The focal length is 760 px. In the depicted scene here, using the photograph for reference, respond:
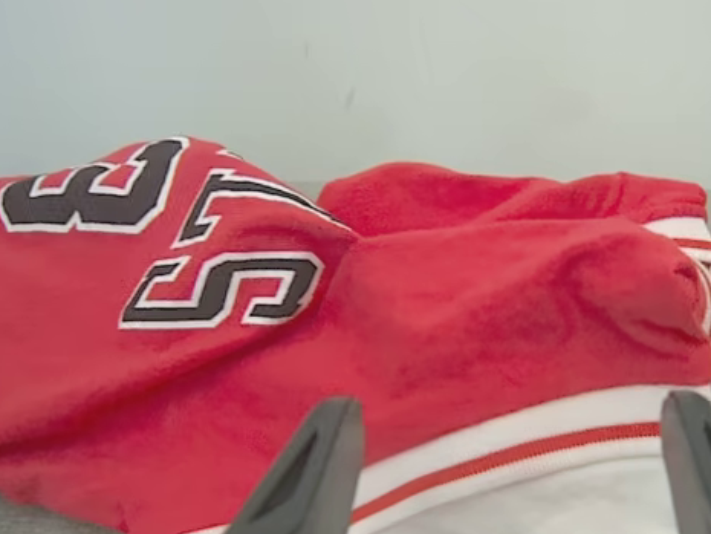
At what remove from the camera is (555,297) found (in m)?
0.163

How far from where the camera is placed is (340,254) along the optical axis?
0.225 meters

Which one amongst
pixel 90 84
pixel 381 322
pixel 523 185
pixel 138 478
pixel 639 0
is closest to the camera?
pixel 381 322

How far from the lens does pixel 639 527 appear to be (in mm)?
159

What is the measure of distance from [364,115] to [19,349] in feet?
1.379

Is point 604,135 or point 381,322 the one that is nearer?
point 381,322

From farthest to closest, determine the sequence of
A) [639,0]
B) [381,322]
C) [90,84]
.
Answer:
[90,84], [639,0], [381,322]

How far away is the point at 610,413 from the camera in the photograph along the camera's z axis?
0.162 meters

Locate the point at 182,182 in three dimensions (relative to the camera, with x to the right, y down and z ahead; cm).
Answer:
(-5.3, -2.6, 26.6)

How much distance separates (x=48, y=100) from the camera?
692mm

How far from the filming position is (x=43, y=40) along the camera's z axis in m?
0.670

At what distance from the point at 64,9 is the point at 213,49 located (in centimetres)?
11.2

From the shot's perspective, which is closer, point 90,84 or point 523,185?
point 523,185

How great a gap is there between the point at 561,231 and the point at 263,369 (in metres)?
0.099

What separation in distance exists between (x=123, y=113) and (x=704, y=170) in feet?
1.551

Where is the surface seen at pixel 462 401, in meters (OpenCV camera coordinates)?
(0.024, 0.031, 0.171)

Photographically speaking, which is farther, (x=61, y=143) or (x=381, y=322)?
(x=61, y=143)

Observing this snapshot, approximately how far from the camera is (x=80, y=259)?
27.5 cm

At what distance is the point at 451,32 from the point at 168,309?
41.8 centimetres

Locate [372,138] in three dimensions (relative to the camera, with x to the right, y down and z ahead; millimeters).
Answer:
(16, -102, 640)

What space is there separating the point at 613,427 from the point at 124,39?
58.0 centimetres

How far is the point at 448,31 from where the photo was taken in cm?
59.0

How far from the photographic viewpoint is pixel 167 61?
65.4 centimetres
